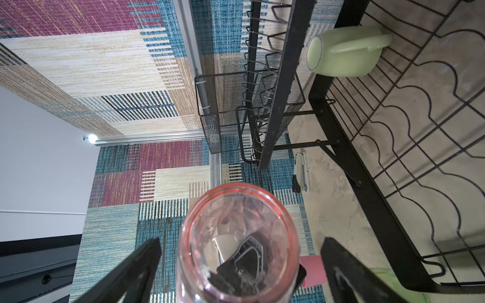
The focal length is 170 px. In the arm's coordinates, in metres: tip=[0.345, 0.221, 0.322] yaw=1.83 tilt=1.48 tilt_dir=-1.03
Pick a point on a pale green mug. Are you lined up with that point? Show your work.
Pale green mug: at (341, 55)
Going straight down, the gripper lands at: (240, 247)
Offset right in the picture ≈ -0.280 m (as if seen from straight overhead; perspective puts the point's pixel right of the landing spot)
Offset up in the picture ≈ 0.011 m
Picture right, in the arm's axes = (cos(yaw), sin(yaw)) = (cos(1.83), sin(1.83)) = (-0.256, 0.967)
Picture up, in the arm's axes = (-sin(yaw), cos(yaw)) = (-0.967, -0.256)
Move = offset right × picture right + offset up × picture up = -0.280 × (-0.256, 0.967) + 0.011 × (-0.967, -0.256) = (0.061, -0.274) m
Goal = tip + move = (0.345, 0.221) + (0.061, -0.274) = (0.406, -0.053) m
Distance to move = √(0.061² + (-0.274)²) = 0.281 m
Lined up (within 0.02 m)? 0.281 ≥ 0.02, so no
